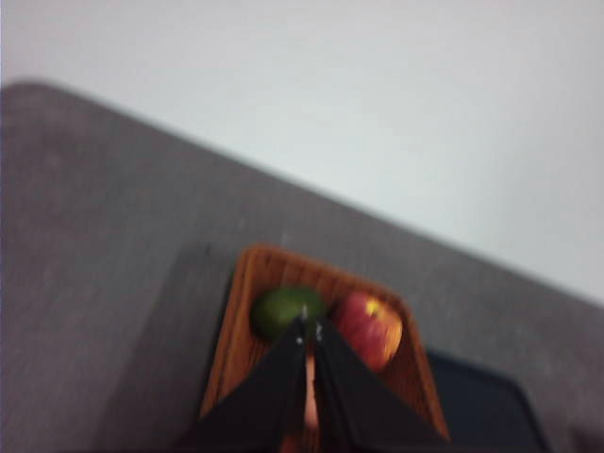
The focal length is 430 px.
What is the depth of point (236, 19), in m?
0.636
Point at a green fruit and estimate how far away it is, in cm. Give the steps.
Location: (279, 306)
Opposite edges: (250, 318), (324, 305)
Size in pixels = √((324 - 250)² + (318 - 305)²) = 75 px
Actual size ≈ 7.2 cm
Distance from the camera = focal length · actual size / size in pixels = 430 · 7.2 / 75 = 41.3 cm
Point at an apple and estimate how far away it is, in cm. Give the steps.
Location: (370, 325)
Opposite edges: (346, 298), (394, 353)
Size in pixels = √((394 - 346)² + (353 - 298)²) = 73 px
Actual size ≈ 6.7 cm
Distance from the camera = focal length · actual size / size in pixels = 430 · 6.7 / 73 = 39.5 cm
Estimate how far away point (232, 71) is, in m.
0.675
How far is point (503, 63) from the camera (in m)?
0.668
